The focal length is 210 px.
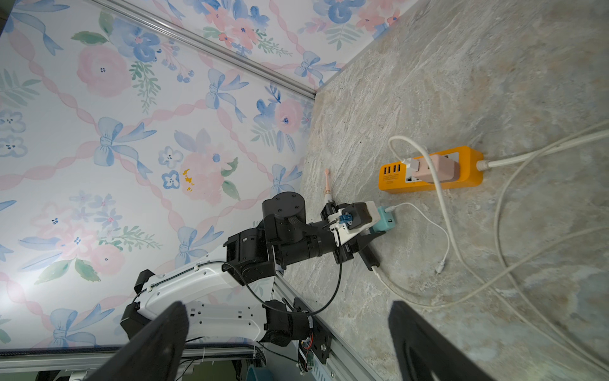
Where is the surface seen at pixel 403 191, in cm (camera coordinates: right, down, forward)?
(21.0, 0.1, 39.9)

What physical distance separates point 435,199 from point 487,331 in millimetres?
174

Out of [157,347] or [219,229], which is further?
[219,229]

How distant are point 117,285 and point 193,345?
31.9cm

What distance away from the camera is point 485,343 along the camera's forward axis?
0.260 m

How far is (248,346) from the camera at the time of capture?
0.828 m

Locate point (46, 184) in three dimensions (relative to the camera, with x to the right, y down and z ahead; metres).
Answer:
(-0.690, -0.016, 0.599)

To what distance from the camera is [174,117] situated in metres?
0.745

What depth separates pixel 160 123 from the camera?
72.7 cm

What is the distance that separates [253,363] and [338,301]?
0.541 m

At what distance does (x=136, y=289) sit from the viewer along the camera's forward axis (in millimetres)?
385

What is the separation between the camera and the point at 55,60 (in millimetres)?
623

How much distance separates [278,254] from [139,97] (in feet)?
2.326

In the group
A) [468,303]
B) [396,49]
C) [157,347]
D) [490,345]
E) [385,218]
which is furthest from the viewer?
[396,49]

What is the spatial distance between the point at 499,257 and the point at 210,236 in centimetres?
75.8

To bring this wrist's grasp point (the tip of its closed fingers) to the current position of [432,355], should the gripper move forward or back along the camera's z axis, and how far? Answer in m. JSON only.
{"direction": "back", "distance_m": 0.027}

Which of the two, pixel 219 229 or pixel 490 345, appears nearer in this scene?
pixel 490 345

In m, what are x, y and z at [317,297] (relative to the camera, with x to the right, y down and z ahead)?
(0.072, 0.278, 0.595)

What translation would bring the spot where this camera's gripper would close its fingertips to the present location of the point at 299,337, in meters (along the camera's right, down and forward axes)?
(0.022, 0.304, 0.460)

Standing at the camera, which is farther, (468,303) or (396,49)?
(396,49)

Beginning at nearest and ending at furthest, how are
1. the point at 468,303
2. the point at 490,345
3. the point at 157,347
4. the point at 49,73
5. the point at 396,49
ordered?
the point at 157,347 → the point at 490,345 → the point at 468,303 → the point at 396,49 → the point at 49,73

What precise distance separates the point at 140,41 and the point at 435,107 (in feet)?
2.943

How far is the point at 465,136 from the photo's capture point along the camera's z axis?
1.081ft

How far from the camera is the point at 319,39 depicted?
0.664m

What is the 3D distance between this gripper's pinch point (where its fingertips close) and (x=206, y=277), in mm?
305

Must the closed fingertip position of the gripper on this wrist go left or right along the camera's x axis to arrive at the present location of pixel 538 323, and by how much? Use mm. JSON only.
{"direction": "right", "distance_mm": 262}

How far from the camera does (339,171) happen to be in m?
0.623
